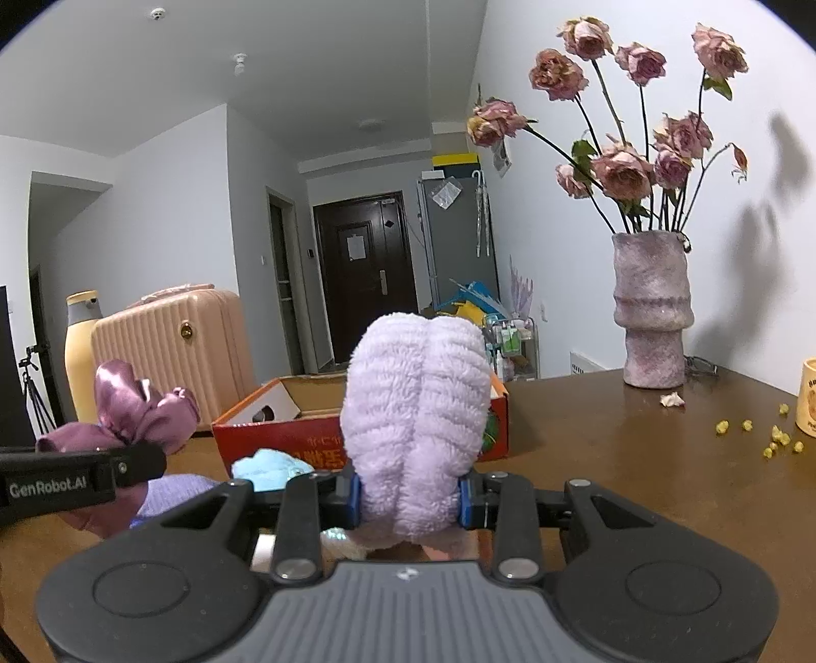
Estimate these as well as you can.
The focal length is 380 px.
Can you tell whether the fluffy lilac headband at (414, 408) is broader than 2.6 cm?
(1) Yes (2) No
(1)
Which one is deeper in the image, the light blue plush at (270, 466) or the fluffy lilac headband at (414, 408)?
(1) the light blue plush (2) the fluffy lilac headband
(1)
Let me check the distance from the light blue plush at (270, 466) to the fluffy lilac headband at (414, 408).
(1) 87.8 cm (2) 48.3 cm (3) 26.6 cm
(3)
